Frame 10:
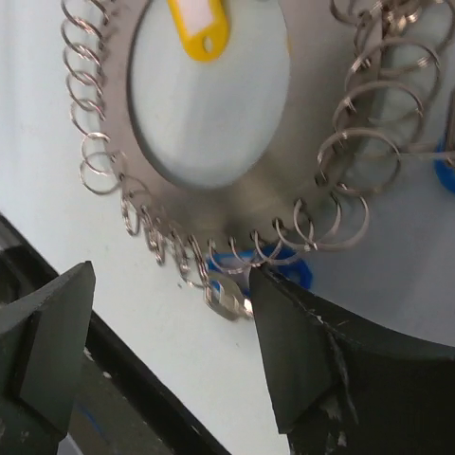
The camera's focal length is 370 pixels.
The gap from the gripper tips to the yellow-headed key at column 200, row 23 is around 10 centimetres.
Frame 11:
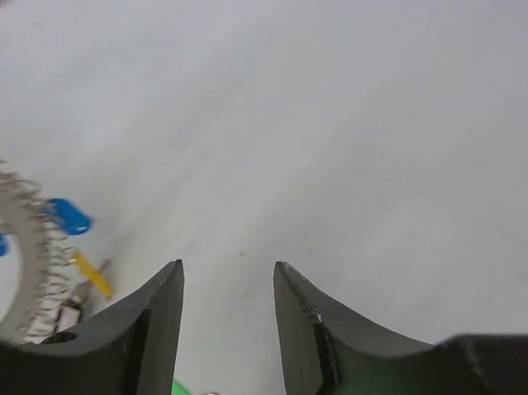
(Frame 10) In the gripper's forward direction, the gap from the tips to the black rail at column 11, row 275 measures 10 centimetres.
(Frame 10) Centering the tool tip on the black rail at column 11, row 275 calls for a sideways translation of 15 centimetres to the left.
